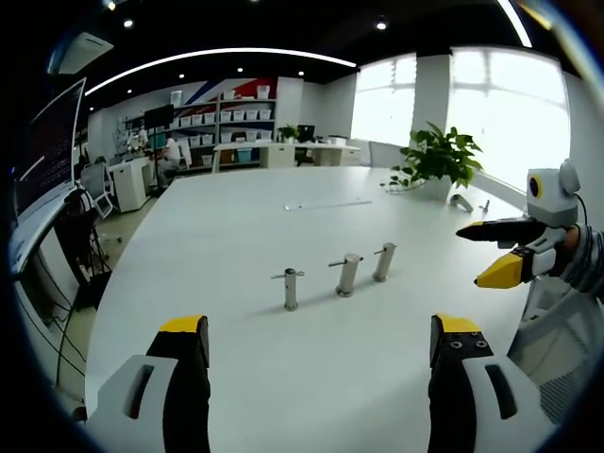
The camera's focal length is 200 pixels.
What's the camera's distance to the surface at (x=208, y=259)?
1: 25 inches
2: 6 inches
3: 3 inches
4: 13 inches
4: 13 inches
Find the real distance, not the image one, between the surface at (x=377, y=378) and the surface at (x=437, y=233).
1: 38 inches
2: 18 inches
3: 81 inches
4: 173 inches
2: 18 inches
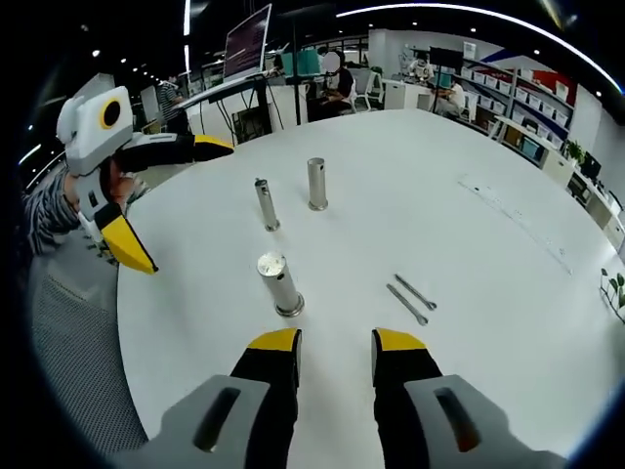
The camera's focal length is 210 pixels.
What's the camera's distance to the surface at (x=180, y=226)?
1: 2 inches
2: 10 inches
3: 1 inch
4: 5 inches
2: 10 inches
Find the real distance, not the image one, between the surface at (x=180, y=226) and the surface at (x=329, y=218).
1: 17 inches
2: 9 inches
2: 9 inches
